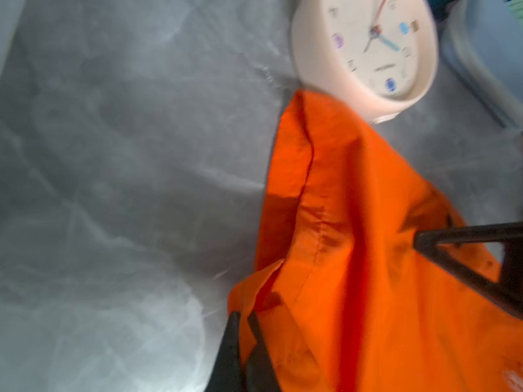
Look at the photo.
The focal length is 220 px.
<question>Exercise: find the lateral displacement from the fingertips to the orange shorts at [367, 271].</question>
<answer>Estimate: 8.7cm to the right.</answer>
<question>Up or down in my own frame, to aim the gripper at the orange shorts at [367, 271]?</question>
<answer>Shift down.</answer>
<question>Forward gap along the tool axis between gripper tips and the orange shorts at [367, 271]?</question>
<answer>It's 5.3cm.</answer>
